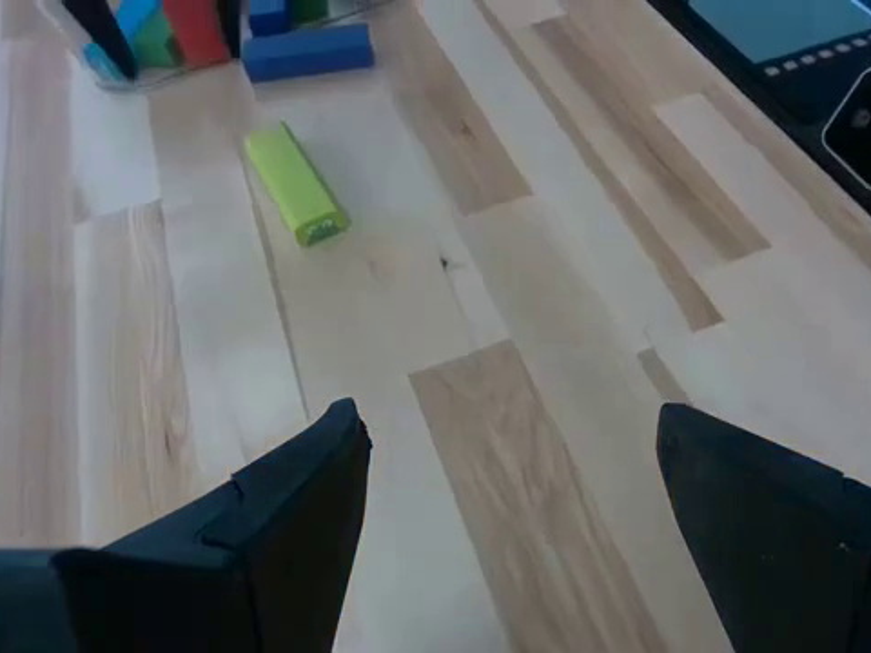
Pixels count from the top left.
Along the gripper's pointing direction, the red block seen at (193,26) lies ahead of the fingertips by 28.7 centimetres.
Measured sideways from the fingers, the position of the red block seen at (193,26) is 16.8 centimetres to the left.
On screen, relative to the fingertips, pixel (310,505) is lower.
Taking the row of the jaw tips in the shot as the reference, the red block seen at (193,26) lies above it.
